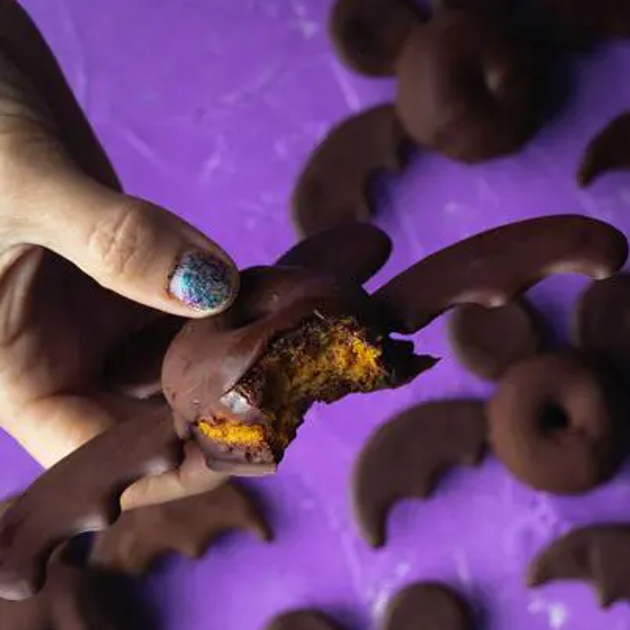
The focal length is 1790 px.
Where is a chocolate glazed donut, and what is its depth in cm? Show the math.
Position in the image: (467, 88)
Edge pixels: (423, 24), (510, 152)
Apparent size = √((510 − 423)² + (152 − 24)²) = 155 px
True size ≈ 4.9 cm
Depth = focal length × true size / apparent size = 1790 × 4.9 / 155 = 56.6 cm
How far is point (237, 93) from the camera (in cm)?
60.0
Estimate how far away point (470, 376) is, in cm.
59.2
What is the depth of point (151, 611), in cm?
62.4
